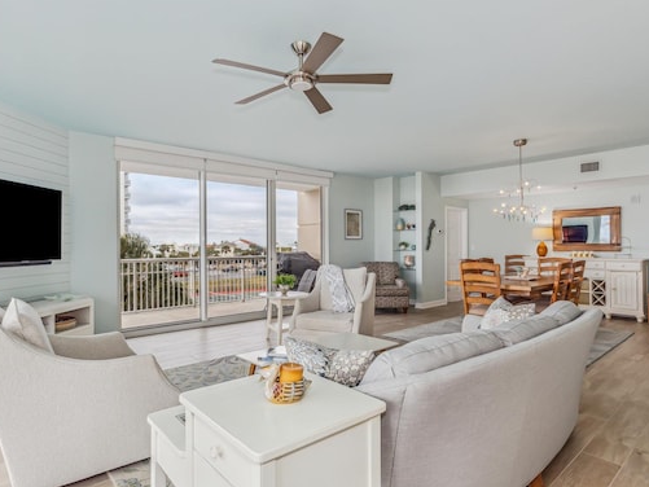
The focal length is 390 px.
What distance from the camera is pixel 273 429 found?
1037 millimetres

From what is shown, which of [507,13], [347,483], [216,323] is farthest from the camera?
[216,323]

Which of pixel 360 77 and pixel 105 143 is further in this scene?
pixel 105 143

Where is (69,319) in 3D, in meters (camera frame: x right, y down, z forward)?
(-2.69, 0.80, 4.00)

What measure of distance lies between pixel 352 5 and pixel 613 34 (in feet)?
5.55

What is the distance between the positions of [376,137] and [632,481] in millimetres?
3876

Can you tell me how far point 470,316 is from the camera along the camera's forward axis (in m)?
3.24

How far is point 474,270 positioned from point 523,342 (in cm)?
327

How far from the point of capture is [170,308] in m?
6.24

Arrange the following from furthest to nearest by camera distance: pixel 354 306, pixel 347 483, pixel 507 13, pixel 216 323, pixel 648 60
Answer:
pixel 216 323 > pixel 354 306 > pixel 648 60 > pixel 507 13 > pixel 347 483

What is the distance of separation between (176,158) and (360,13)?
3.61 m

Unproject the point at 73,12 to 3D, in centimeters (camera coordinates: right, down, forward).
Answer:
(-144, -132, 219)

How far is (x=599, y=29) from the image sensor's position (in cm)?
244

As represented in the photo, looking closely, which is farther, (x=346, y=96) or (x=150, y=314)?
(x=150, y=314)

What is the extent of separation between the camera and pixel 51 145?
4.13 meters

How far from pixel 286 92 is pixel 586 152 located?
4.64 metres

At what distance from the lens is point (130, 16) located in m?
2.23

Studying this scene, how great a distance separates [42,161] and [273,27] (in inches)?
125

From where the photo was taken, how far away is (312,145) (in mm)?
5122

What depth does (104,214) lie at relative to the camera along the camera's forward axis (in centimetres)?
459

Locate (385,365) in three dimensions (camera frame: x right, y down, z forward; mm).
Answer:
(211, 429, 1362)

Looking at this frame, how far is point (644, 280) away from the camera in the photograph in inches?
232

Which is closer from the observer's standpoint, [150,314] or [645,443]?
[645,443]
